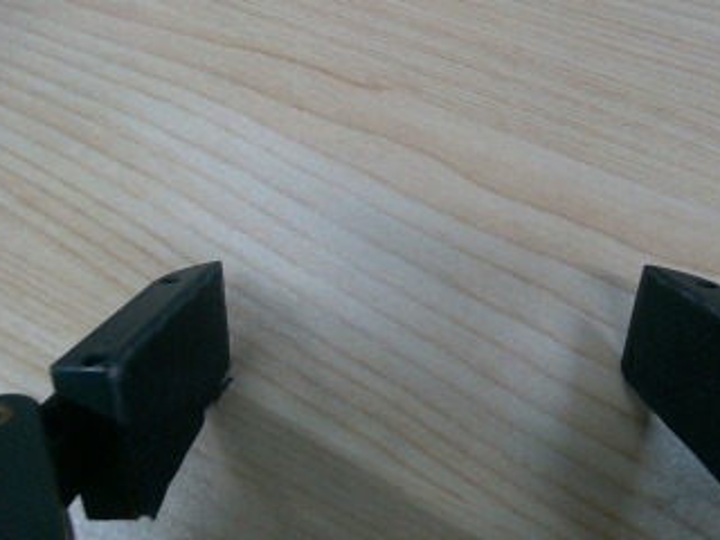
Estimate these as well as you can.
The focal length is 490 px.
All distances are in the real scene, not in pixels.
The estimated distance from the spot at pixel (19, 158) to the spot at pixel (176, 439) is 9.8 centimeters.
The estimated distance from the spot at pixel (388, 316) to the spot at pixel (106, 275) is 6.4 centimeters.
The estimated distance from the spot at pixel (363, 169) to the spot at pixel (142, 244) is 5.5 centimeters.
